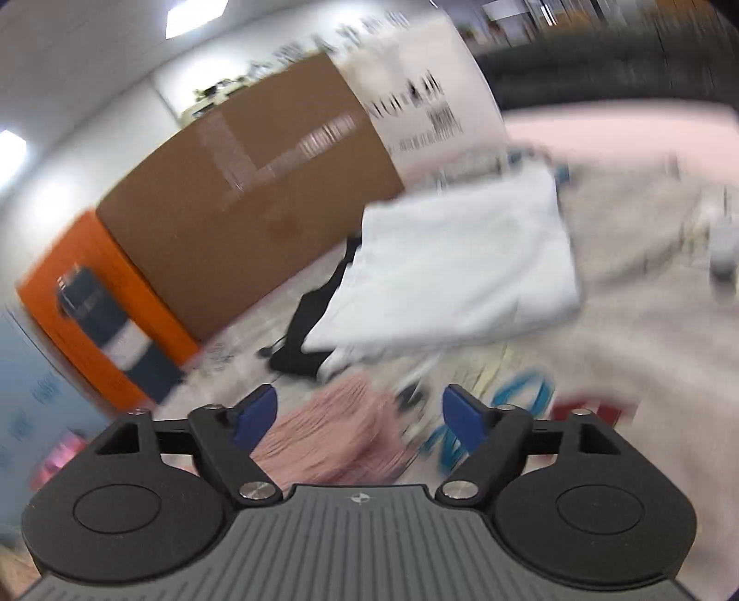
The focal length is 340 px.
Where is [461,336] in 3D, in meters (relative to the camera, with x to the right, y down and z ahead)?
(0.068, 0.019, 0.231)

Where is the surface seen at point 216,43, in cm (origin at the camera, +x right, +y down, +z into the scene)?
(-181.7, -331.7, 307.1)

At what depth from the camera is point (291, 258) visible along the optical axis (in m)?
0.520

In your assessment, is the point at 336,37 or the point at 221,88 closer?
the point at 221,88

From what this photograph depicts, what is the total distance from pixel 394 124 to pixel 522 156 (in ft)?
0.965

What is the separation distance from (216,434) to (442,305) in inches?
7.86

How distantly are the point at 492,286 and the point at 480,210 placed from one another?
0.110 m

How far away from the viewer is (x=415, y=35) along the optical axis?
431 millimetres

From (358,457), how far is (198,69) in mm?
4625

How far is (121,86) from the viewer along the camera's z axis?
2559mm

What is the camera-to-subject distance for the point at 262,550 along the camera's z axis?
0.041 metres

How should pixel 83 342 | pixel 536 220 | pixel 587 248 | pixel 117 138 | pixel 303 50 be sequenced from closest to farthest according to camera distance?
pixel 587 248, pixel 536 220, pixel 83 342, pixel 117 138, pixel 303 50

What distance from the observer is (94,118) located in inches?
103.58

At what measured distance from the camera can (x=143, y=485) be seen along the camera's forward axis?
5.0 cm

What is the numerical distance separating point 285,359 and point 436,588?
289 millimetres

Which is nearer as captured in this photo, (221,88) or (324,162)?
(324,162)

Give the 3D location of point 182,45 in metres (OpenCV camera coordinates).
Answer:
(-2.089, -3.046, 2.711)

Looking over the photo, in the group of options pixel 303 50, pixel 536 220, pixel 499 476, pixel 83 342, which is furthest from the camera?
pixel 303 50

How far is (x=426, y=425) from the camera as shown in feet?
0.635

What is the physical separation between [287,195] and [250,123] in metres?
0.124

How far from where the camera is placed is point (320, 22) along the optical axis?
3.575 meters

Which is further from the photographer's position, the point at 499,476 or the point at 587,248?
the point at 587,248

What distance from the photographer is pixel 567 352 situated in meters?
0.176
